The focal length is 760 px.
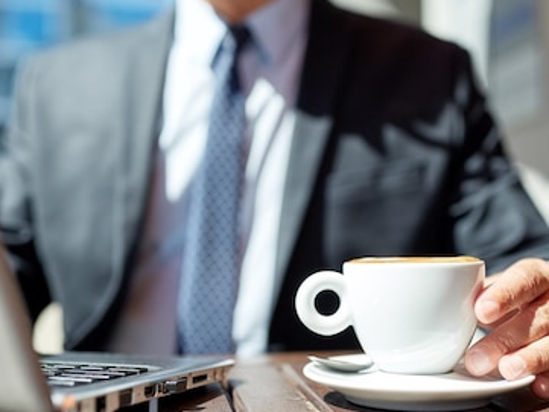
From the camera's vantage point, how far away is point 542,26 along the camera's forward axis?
2589 mm

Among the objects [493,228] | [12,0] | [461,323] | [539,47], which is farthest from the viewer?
[12,0]

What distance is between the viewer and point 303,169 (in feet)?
3.98

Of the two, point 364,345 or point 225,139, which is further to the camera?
point 225,139

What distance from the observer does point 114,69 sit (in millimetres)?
1364

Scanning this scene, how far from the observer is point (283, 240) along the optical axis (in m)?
1.18

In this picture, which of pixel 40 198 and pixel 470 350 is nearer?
pixel 470 350

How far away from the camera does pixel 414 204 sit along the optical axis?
128 centimetres

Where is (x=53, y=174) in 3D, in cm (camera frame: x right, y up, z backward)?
(-39, 6, -133)

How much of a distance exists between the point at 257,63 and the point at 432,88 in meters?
0.31

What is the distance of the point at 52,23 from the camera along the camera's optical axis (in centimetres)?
2908

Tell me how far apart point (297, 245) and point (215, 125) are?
0.79 feet

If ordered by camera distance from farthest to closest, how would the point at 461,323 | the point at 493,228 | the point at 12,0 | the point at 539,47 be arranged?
the point at 12,0, the point at 539,47, the point at 493,228, the point at 461,323

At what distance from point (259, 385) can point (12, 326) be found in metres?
0.34

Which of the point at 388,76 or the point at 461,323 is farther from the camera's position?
the point at 388,76

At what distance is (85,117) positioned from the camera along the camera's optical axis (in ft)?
4.41

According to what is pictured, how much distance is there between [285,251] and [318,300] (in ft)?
1.00

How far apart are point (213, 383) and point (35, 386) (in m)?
0.29

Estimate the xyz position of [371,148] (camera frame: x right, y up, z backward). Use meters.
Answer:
(0.16, 0.10, -1.29)

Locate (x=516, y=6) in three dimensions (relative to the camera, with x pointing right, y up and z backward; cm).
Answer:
(84, 69, -276)

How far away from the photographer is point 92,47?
1.43m

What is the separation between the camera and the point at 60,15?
2790cm

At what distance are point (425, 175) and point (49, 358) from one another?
775mm
